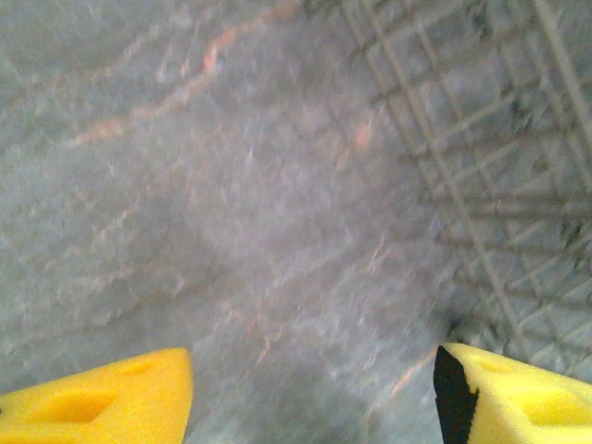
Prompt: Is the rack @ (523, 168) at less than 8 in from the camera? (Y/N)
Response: N.

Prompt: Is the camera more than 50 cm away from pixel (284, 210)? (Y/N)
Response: N.

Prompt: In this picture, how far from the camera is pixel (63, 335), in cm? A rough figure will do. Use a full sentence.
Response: From the viewpoint of this photo, pixel (63, 335) is 23 cm away.

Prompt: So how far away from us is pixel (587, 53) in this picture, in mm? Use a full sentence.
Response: The camera is separated from pixel (587, 53) by 360 mm.

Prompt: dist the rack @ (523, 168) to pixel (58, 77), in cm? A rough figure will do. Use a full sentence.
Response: The vector from the rack @ (523, 168) to pixel (58, 77) has a length of 34 cm.

